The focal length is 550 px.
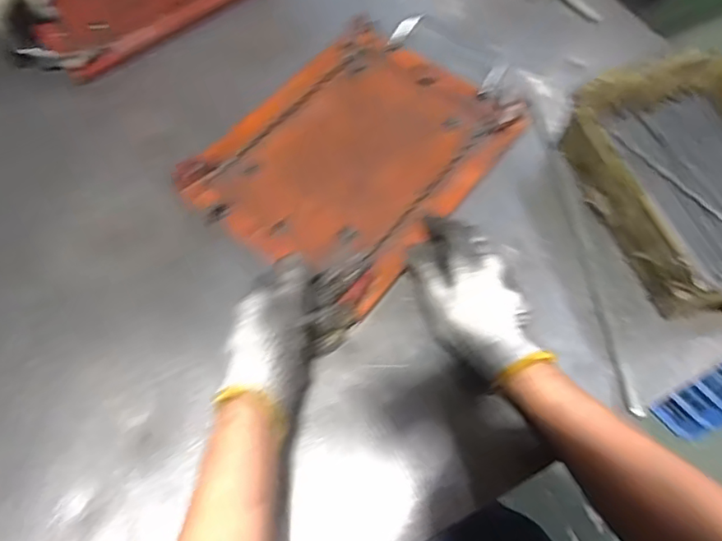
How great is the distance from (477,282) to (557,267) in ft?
0.39

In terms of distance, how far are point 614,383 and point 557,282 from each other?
0.340 feet

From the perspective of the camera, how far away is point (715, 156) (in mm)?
545

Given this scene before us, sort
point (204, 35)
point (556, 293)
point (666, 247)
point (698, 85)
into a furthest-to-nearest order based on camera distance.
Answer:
point (204, 35) → point (698, 85) → point (556, 293) → point (666, 247)

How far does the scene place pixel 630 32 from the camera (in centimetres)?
69.9

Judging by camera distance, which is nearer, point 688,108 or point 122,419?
point 122,419

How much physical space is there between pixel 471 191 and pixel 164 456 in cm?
38.3

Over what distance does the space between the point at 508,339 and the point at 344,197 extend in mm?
216

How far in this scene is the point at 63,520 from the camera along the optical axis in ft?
1.44

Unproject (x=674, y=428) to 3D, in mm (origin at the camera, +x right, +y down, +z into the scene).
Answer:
(638, 322, 1127)

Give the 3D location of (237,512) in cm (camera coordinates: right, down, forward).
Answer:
(-7.4, 14.5, 33.3)

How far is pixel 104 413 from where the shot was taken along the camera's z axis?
1.568 ft

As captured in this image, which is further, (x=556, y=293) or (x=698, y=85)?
(x=698, y=85)

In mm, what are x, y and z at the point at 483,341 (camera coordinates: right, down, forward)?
(98, 57, 446)

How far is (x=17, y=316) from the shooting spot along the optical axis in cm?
52.3

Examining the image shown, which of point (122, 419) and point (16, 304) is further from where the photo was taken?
point (16, 304)

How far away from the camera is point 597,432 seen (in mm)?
401

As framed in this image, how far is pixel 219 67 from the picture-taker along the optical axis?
68.0cm

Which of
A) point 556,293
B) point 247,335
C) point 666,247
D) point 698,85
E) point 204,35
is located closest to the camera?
point 247,335

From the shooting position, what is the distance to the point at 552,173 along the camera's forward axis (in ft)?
1.90

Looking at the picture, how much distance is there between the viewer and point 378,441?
0.47 m

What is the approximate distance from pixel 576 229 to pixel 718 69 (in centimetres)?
21.9

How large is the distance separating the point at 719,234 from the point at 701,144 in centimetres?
10.7
